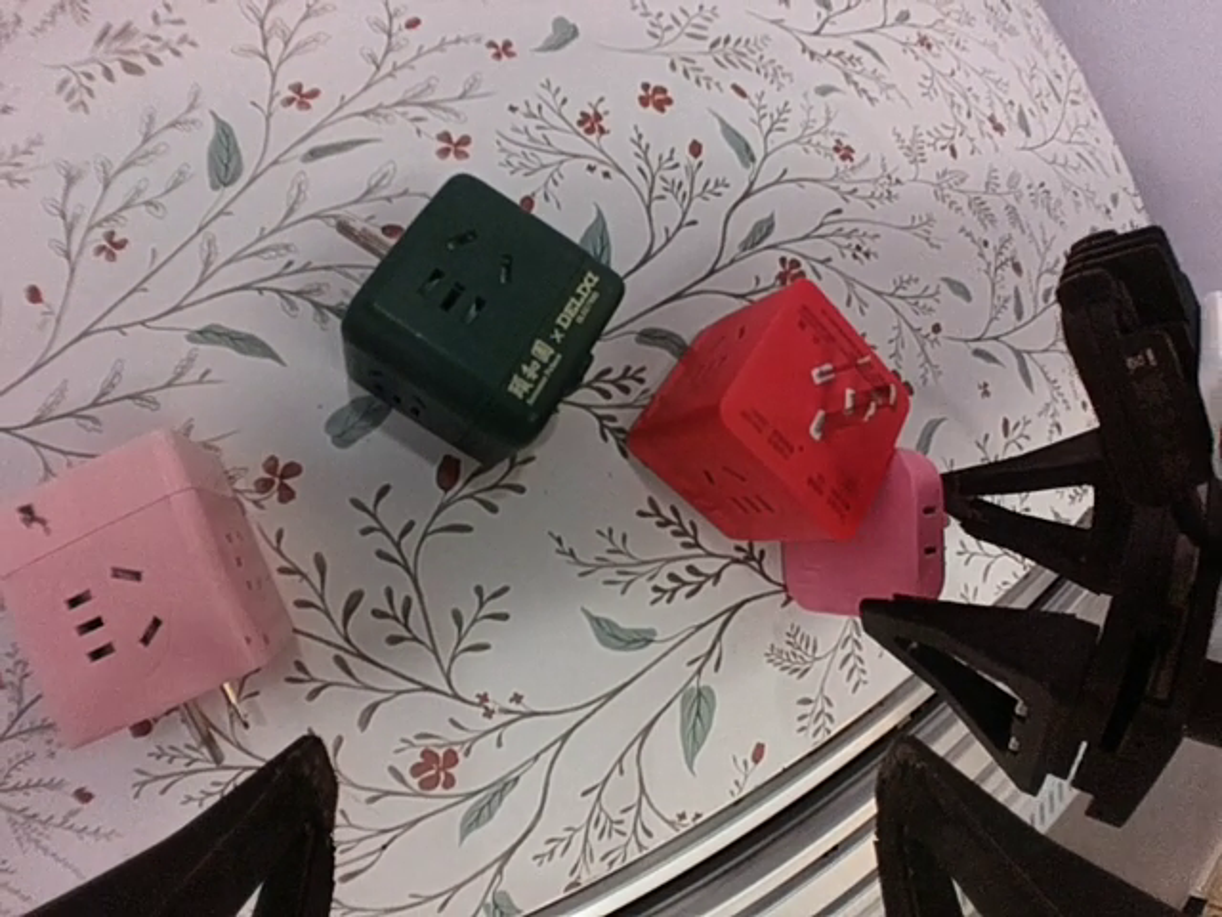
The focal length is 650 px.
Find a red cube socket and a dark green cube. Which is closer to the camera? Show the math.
Red cube socket: at (774, 421), depth ≈ 17.5 cm
Dark green cube: at (472, 325), depth ≈ 15.3 cm
Comparison: 15.3 < 17.5
Closer: dark green cube
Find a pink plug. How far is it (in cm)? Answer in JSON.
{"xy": [892, 554], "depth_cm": 19.1}
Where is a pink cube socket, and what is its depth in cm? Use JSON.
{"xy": [142, 600], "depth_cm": 11.6}
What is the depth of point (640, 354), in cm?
23.2
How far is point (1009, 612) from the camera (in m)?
0.142
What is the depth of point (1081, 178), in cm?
39.8
